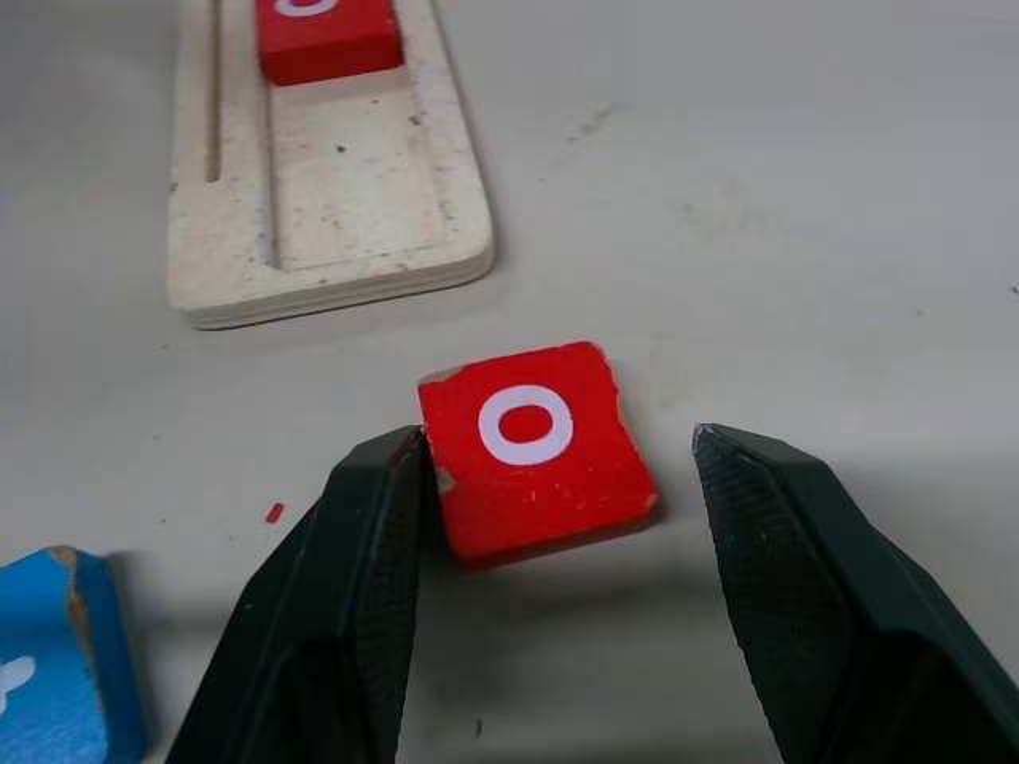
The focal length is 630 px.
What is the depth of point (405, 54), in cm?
14.0
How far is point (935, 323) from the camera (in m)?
0.107
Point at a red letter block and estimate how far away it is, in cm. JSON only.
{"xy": [312, 40], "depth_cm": 13.5}
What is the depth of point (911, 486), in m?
0.092
